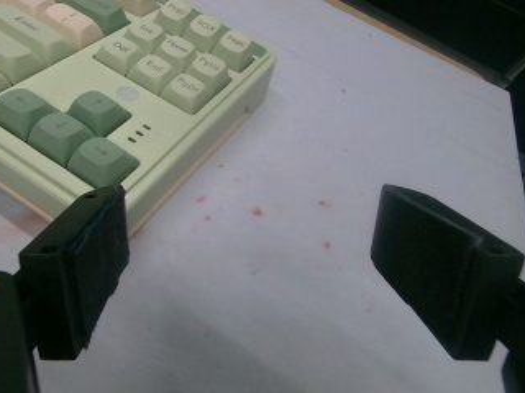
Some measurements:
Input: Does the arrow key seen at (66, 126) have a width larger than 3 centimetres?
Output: No
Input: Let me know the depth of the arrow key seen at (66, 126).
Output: 13 centimetres
